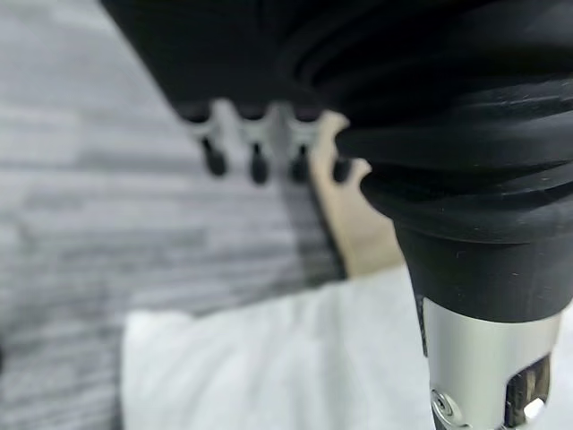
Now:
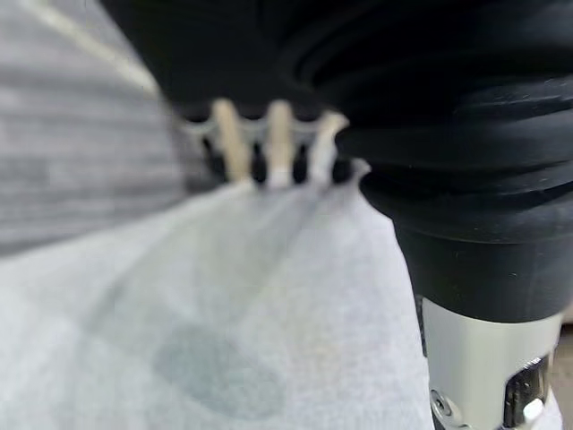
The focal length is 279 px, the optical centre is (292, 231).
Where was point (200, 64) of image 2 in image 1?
on the gripper
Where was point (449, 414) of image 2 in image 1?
on the gripper
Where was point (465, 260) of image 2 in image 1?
on the gripper
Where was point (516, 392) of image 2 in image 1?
on the gripper
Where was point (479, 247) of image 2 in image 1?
on the gripper
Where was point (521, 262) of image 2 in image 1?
on the gripper
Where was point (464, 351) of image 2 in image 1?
on the gripper
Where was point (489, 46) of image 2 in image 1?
on the gripper
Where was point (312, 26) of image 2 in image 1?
on the gripper
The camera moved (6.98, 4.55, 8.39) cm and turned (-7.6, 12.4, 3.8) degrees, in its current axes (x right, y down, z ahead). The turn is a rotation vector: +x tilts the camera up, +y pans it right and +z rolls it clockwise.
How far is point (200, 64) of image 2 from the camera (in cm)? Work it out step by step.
Same point in image 1: it moves with the camera, so can't triangulate
Depth by eye ~ 7.4 cm
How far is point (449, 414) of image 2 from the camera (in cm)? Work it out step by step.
Same point in image 1: it moves with the camera, so can't triangulate
Depth by eye ~ 8.8 cm
